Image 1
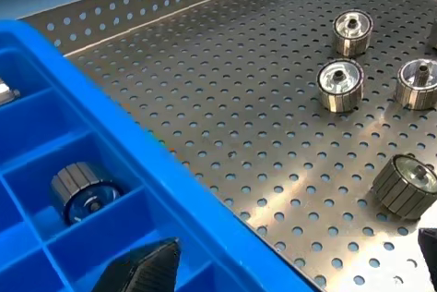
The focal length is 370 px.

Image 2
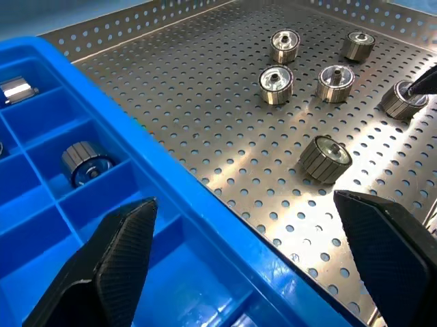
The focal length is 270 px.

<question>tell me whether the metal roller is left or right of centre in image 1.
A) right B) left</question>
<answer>A</answer>
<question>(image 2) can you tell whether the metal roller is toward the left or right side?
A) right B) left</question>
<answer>A</answer>
